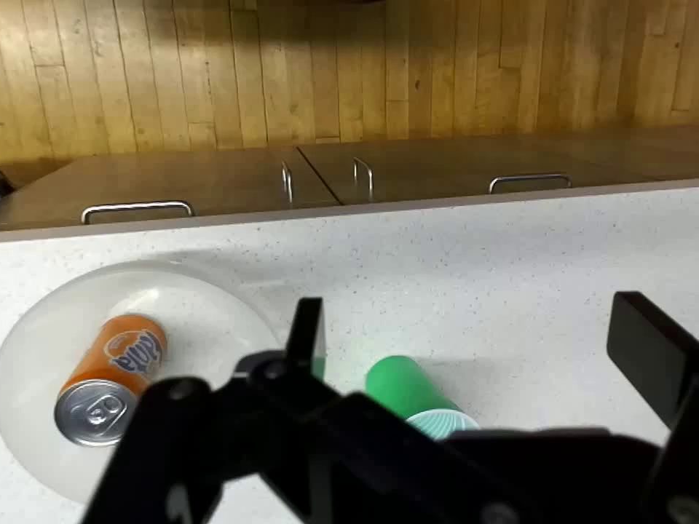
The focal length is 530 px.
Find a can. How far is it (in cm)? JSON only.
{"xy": [115, 372], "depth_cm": 36.0}
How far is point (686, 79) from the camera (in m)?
1.466
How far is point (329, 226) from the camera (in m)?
0.461
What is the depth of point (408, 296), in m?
0.499
